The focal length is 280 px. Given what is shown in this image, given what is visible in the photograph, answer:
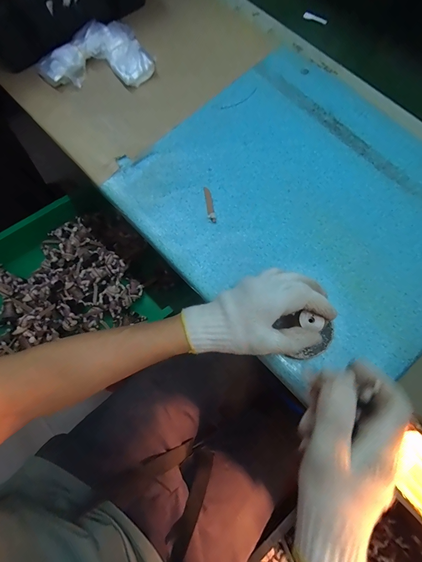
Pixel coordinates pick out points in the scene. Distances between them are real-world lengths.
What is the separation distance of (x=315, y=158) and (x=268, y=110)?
0.112 metres

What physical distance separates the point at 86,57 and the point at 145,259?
0.370 metres

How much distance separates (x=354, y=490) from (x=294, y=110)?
49.8cm

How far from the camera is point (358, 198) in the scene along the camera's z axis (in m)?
0.412

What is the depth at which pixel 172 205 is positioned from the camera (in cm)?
41.9

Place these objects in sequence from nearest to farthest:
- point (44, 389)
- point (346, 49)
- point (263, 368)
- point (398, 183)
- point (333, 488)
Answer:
point (333, 488) < point (44, 389) < point (398, 183) < point (263, 368) < point (346, 49)

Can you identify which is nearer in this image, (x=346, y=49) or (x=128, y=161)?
(x=128, y=161)

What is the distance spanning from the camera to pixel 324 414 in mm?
238

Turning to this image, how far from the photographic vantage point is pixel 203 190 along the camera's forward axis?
0.421 meters

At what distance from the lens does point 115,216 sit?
67.2 centimetres

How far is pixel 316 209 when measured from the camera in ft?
1.347

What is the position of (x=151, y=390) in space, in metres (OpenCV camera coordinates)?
(-0.105, 0.191, 0.492)

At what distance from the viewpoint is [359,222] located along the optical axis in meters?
0.402

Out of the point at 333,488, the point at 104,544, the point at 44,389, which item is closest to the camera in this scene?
the point at 333,488

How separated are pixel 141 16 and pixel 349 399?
720 mm

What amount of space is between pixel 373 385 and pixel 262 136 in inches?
14.99

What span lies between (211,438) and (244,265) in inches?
13.83

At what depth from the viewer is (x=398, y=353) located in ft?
1.165

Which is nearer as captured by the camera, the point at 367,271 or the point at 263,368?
the point at 367,271

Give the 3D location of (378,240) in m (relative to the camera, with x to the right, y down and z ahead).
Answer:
(0.235, -0.057, 0.395)

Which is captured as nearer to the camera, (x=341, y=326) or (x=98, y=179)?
(x=341, y=326)

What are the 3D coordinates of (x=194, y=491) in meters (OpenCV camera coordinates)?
(-0.025, 0.326, 0.434)

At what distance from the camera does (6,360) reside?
292 millimetres
